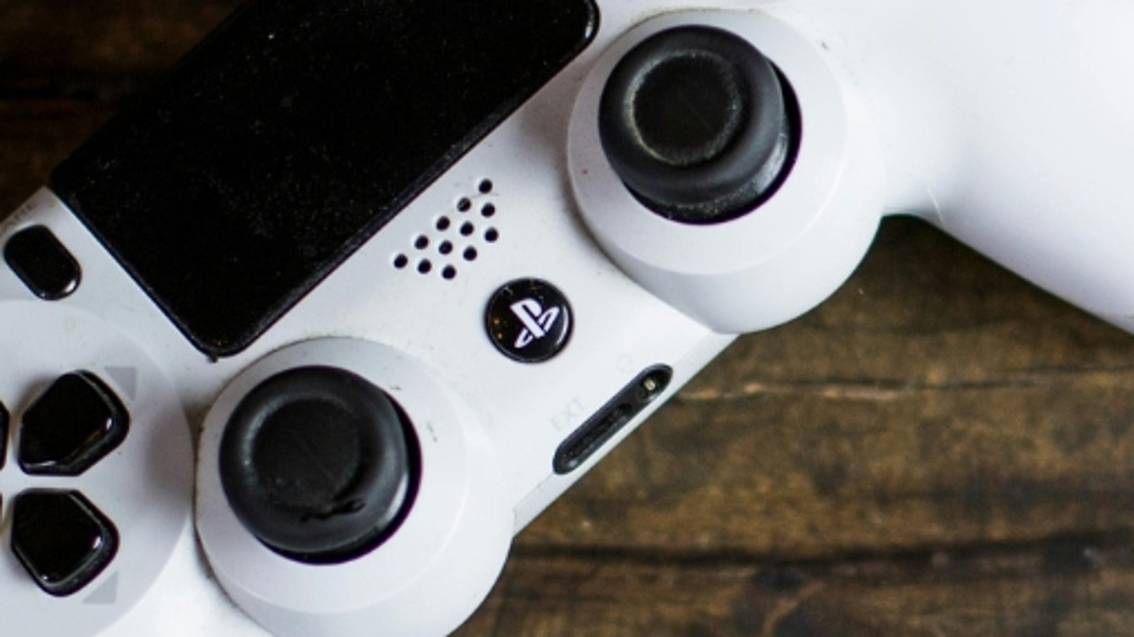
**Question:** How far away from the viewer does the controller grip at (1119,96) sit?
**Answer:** 28.3 cm

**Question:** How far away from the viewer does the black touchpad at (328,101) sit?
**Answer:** 28.1 cm

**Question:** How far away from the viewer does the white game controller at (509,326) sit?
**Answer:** 27.5 cm

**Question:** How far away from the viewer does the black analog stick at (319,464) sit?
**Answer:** 25.9 cm

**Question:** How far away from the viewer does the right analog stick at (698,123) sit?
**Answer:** 26.4 cm

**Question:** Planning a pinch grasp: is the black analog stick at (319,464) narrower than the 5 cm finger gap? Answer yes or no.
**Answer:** yes

